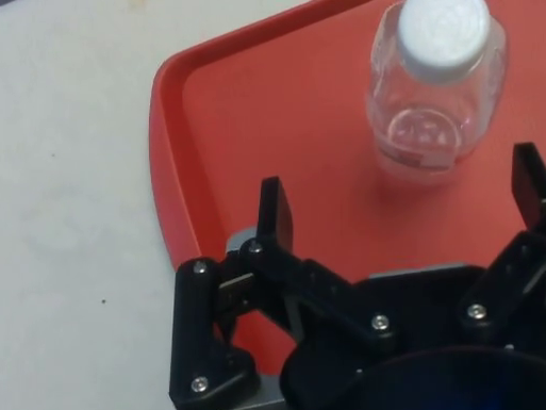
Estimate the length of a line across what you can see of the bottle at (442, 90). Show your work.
True size ≈ 5.6 cm
Opposite edges: (369, 84), (499, 95)
Apparent size = √((499 - 369)² + (95 - 84)²) = 130 px
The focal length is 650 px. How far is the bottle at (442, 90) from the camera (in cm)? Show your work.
Distance from the camera = focal length × true size / apparent size = 650 × 5.6 / 130 = 28.0 cm
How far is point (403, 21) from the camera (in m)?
0.231
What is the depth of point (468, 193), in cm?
44.9
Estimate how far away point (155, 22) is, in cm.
47.8
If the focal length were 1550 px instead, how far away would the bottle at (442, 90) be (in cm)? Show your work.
Distance from the camera = focal length × true size / apparent size = 1550 × 5.6 / 130 = 66.8 cm
